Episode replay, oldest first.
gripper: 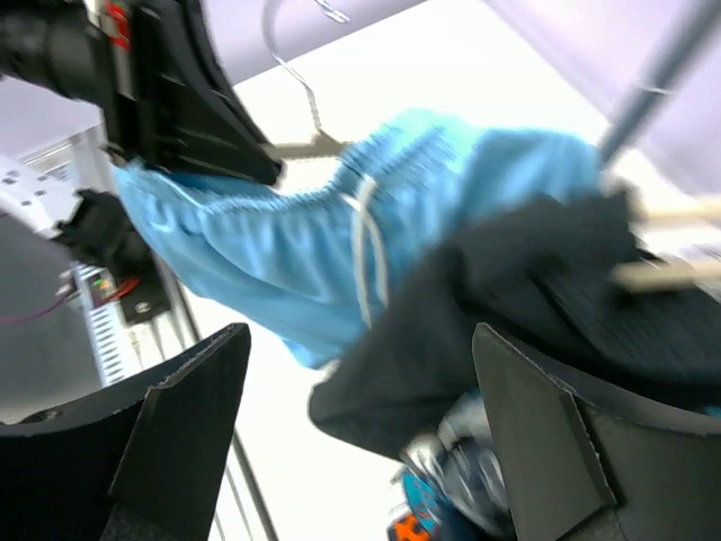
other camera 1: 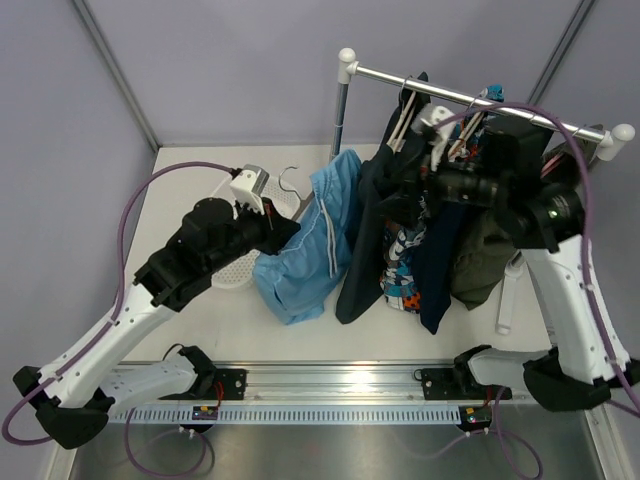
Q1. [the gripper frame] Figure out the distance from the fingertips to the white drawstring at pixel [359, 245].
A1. 162 millimeters

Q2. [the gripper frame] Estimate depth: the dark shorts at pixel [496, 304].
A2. 214 millimeters

